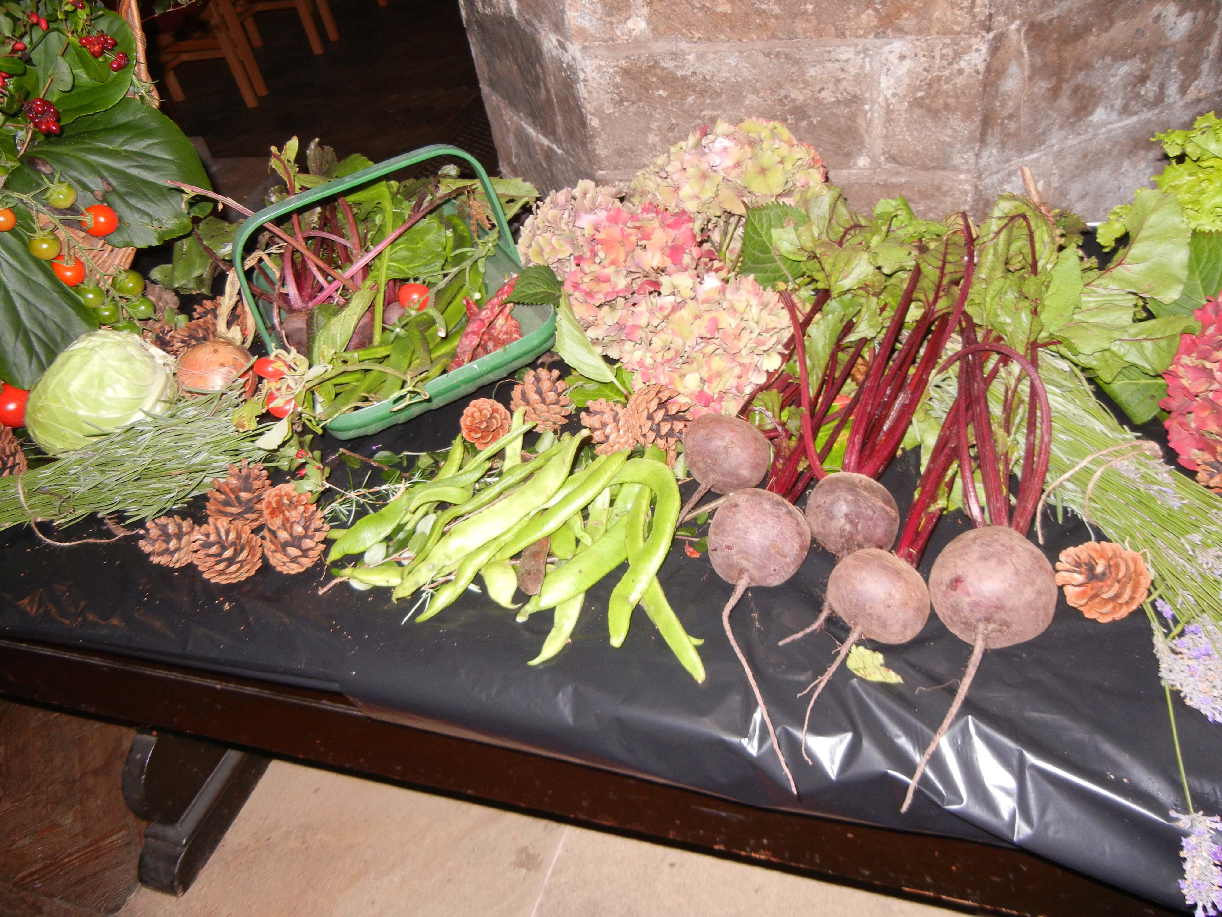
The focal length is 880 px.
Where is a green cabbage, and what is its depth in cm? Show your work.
Pixel: (97, 390)
Opposite edges: (26, 428), (166, 354)
Size in the image = sqrt((166 - 26)^2 + (428 - 354)^2) = 158 px
Actual size: about 15.7 cm
Depth = focal length * actual size / size in the image = 880 * 15.7 / 158 = 87.4 cm
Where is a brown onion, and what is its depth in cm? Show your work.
Pixel: (214, 367)
Opposite edges: (177, 372), (252, 362)
Size in the image = sqrt((252 - 177)^2 + (372 - 362)^2) = 76 px
Actual size: about 7.7 cm
Depth = focal length * actual size / size in the image = 880 * 7.7 / 76 = 89.2 cm
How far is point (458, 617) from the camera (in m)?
0.732
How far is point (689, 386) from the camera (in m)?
0.739
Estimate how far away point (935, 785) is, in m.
0.609
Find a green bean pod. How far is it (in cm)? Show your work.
Pixel: (656, 532)
Opposite edges: (620, 645), (661, 464)
Size in the image = sqrt((661 - 620)^2 + (645 - 464)^2) = 186 px
Actual size: about 15.0 cm
Depth = focal length * actual size / size in the image = 880 * 15.0 / 186 = 71.0 cm
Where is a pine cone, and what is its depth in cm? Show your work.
Pixel: (1103, 580)
Opposite edges: (1057, 565), (1149, 593)
Size in the image = sqrt((1149 - 1057)^2 + (593 - 565)^2) = 96 px
Actual size: about 6.8 cm
Depth = focal length * actual size / size in the image = 880 * 6.8 / 96 = 62.3 cm
